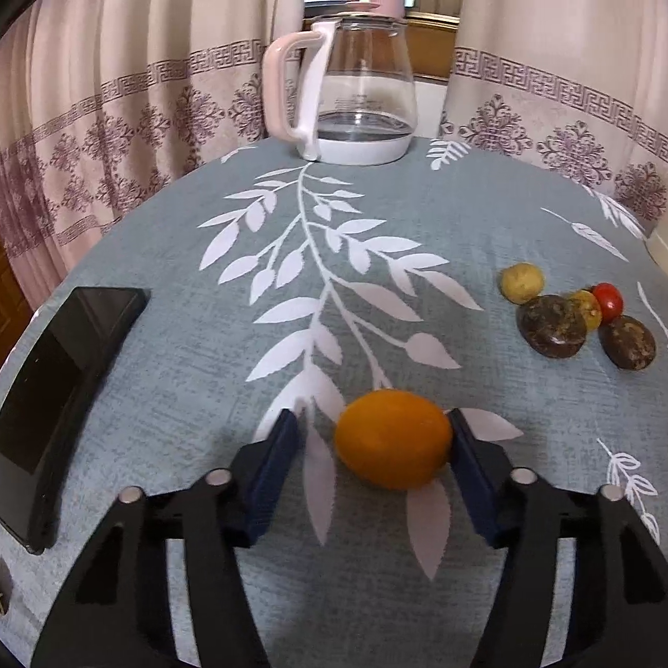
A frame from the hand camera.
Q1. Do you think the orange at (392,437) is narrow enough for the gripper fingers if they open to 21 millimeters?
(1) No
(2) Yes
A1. 1

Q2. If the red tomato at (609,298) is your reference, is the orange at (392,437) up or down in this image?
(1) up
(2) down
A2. 2

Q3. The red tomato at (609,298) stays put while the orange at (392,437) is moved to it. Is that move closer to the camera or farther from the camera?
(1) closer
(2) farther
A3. 2

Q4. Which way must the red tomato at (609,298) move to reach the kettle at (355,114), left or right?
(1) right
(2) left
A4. 2

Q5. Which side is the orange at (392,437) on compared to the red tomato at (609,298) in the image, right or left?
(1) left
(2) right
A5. 1

